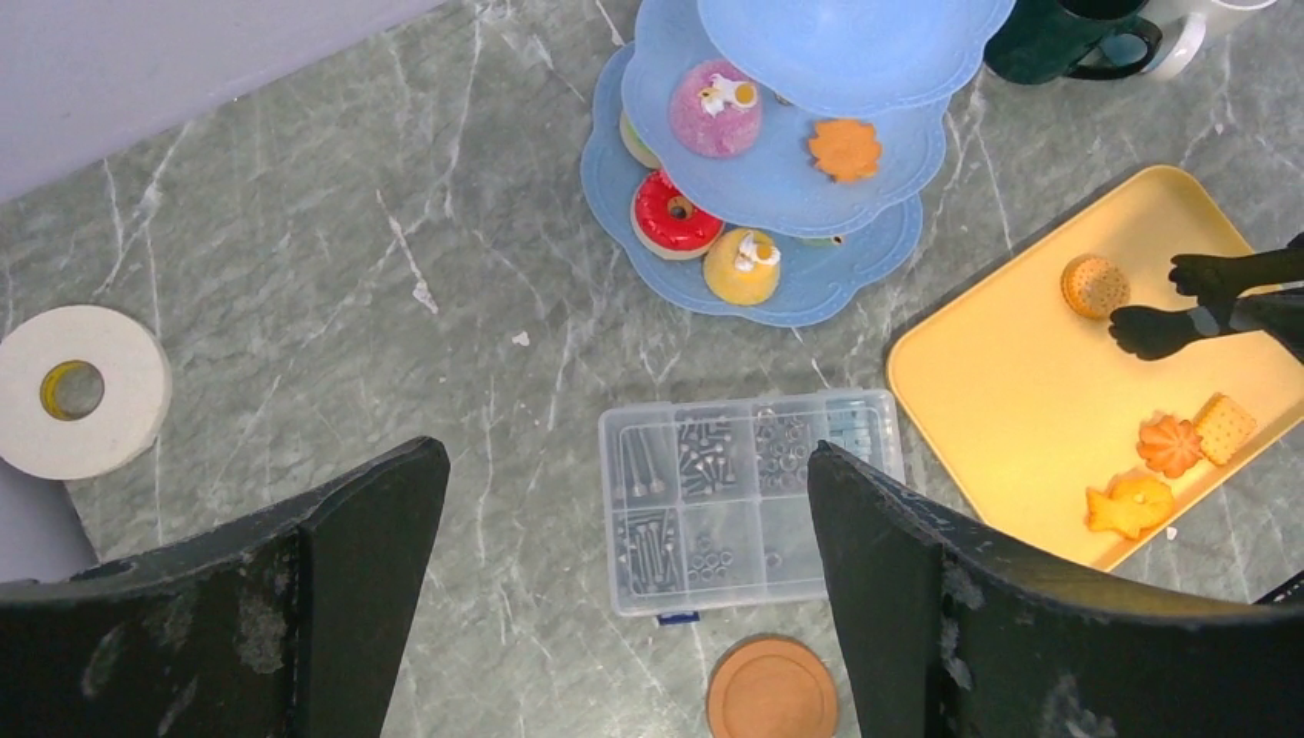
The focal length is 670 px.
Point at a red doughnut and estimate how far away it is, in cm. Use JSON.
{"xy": [677, 229], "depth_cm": 47.0}
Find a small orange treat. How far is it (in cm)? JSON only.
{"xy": [1170, 438], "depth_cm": 49.0}
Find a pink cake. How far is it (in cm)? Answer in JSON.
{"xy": [717, 96], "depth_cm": 37.4}
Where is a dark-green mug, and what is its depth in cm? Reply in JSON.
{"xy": [1052, 31], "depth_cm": 47.4}
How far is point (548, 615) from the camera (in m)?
0.459
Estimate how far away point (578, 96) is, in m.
0.516
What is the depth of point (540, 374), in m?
0.483
